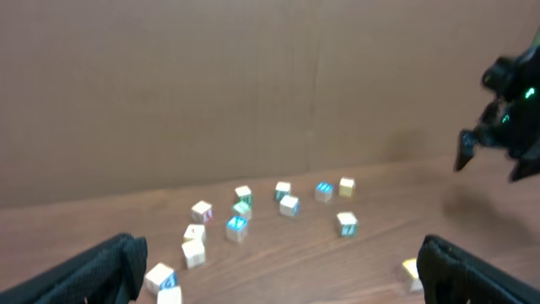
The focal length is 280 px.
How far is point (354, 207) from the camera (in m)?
0.62
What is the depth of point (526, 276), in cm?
45.2
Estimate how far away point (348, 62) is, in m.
0.67
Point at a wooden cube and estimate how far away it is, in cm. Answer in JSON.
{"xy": [201, 209], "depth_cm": 55.0}
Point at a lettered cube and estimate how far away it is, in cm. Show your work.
Pixel: (160, 278)
Edge pixels: (154, 266), (165, 289)
Size in the image = sqrt((165 - 154)**2 + (289 - 266)**2) = 25 px
Physical size ~ 3.9 cm
Depth = focal length * physical size / size in the image = 280 * 3.9 / 25 = 43.7 cm
